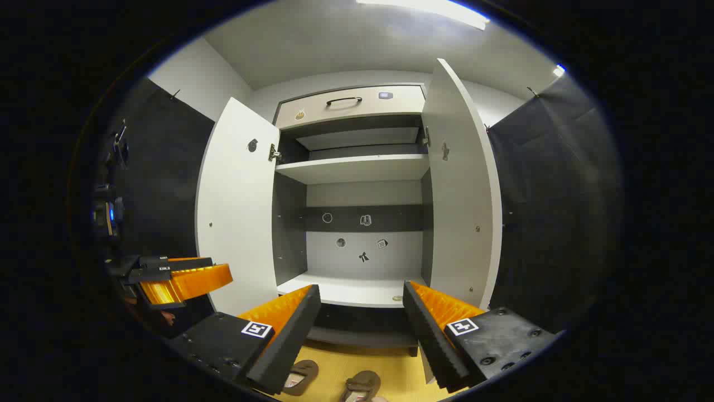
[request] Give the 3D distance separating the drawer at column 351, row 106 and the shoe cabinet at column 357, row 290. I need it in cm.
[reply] Roughly 68.4 centimeters.
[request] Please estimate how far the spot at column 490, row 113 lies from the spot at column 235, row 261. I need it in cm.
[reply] Roughly 192.3 centimeters.
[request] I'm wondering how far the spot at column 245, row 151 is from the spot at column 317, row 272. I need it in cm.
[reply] Roughly 61.2 centimeters.
